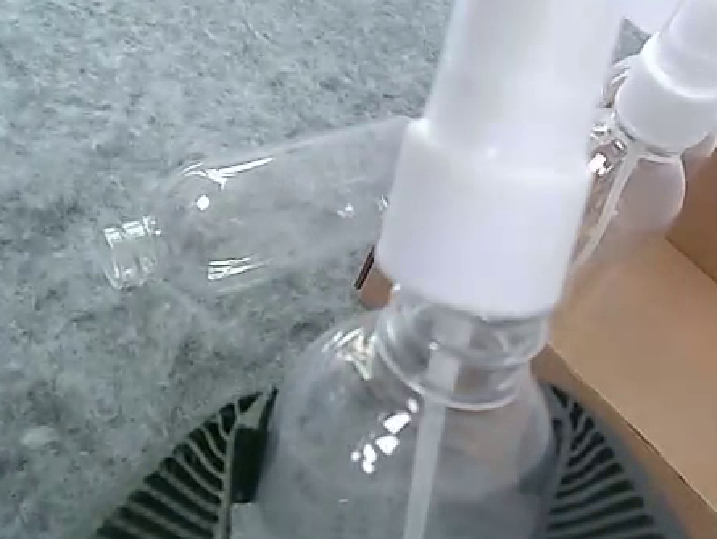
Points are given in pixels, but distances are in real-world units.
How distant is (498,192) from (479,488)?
0.046m

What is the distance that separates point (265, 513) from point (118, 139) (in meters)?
0.187

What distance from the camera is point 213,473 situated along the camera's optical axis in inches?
4.16

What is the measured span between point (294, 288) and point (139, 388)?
6.3 cm

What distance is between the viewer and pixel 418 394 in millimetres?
102

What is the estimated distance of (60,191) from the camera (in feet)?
0.801

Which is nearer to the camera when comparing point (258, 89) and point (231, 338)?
point (231, 338)

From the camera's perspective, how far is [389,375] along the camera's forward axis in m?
0.104

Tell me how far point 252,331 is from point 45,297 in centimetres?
6.2

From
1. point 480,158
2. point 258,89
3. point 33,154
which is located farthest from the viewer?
point 258,89

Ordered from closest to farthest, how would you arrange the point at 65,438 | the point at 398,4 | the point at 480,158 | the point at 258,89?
the point at 480,158
the point at 65,438
the point at 258,89
the point at 398,4

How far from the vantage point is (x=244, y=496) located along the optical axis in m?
0.114

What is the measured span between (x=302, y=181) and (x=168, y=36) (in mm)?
92

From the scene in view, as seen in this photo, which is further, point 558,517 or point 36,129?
point 36,129

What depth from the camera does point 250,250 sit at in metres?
0.258

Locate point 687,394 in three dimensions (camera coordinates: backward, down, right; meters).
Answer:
(-0.273, 0.047, 0.125)

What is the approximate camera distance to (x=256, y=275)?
9.91 inches

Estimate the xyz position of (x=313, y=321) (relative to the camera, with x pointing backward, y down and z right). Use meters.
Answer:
(-0.245, 0.018, -0.015)

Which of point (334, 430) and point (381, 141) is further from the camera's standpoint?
point (381, 141)

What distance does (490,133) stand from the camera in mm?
81

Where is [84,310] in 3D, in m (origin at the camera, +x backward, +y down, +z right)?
(-0.225, 0.012, -0.083)

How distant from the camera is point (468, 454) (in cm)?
10.4

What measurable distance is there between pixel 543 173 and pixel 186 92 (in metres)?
0.238
